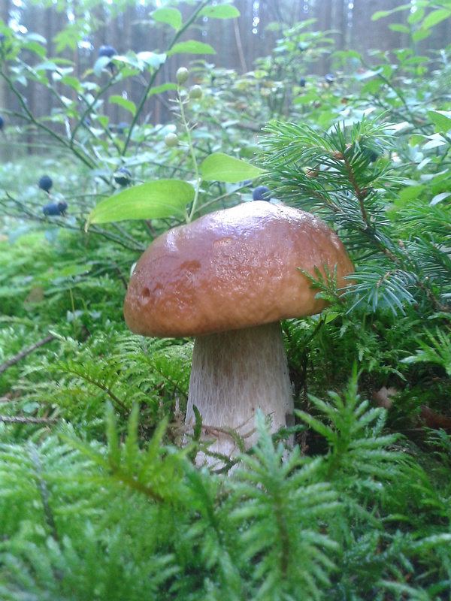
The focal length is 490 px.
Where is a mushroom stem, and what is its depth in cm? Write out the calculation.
Location: (238, 385)
Edges: (211, 461), (264, 324)
Size in the image = sqrt((264 - 211)^2 + (461 - 324)^2) = 147 px
Physical size: about 6.5 cm
Depth = focal length * physical size / size in the image = 490 * 6.5 / 147 = 21.7 cm
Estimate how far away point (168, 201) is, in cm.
21.6
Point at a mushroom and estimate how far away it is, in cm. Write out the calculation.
Location: (234, 309)
Edges: (210, 462), (252, 203)
Size in the image = sqrt((252 - 210)^2 + (462 - 203)^2) = 262 px
Physical size: about 10.2 cm
Depth = focal length * physical size / size in the image = 490 * 10.2 / 262 = 19.1 cm
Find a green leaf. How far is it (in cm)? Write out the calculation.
Location: (144, 202)
Edges: (89, 215), (193, 191)
Size in the image = sqrt((193 - 89)^2 + (215 - 191)^2) = 107 px
Physical size: about 4.6 cm
Depth = focal length * physical size / size in the image = 490 * 4.6 / 107 = 21.1 cm
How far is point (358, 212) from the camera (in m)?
0.20
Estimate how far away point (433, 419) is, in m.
0.20
